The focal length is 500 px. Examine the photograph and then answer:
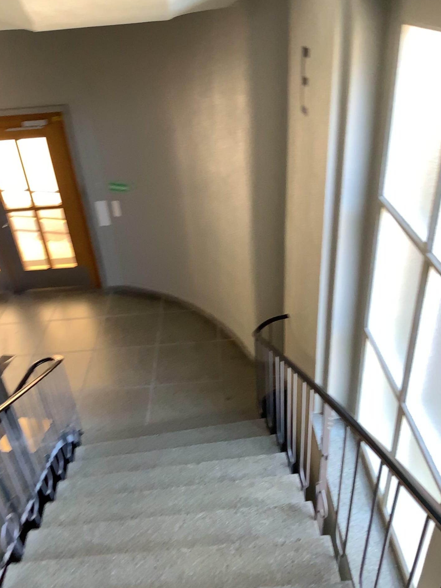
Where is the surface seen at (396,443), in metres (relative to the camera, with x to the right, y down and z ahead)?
(0.94, 0.79, 2.64)

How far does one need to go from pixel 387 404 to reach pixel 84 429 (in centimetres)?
281

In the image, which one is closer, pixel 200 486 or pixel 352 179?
pixel 352 179

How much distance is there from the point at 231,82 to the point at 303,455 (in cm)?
306

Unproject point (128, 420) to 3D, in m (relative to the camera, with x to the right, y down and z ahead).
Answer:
(-0.85, 1.17, 4.60)

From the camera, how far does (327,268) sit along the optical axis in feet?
9.98

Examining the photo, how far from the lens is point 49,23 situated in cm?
290

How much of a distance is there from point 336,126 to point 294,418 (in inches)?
71.5

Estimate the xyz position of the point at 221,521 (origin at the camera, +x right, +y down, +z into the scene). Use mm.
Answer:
(8, 1263, 2784)

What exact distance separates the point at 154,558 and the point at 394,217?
2188 mm

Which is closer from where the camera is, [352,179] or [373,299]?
[352,179]

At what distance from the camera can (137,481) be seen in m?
3.38

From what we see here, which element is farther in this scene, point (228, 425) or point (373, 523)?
point (228, 425)

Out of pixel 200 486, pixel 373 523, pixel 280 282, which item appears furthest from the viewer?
pixel 280 282

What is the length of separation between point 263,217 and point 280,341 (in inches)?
47.0

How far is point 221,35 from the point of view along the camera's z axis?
13.5ft

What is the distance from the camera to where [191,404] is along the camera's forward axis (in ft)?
16.1

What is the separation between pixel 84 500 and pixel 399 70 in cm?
306

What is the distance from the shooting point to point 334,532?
2.40m

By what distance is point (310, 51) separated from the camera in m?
3.23

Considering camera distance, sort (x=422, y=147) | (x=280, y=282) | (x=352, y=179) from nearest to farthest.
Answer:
(x=422, y=147) < (x=352, y=179) < (x=280, y=282)

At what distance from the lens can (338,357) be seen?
332 cm

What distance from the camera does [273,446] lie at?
3.75 meters
